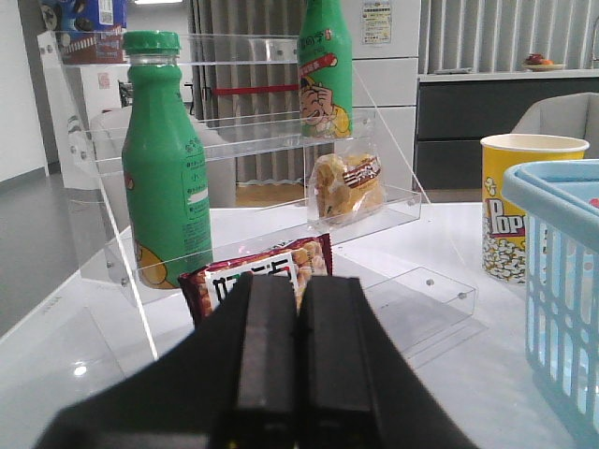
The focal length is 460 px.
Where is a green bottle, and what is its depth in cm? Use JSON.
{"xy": [163, 150], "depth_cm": 35.5}
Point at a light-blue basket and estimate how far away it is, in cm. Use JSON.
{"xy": [556, 191], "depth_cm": 31.8}
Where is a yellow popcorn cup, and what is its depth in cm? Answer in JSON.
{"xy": [504, 150], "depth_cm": 54.7}
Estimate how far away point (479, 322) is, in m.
0.510
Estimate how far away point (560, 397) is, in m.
0.363
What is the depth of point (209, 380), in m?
0.072
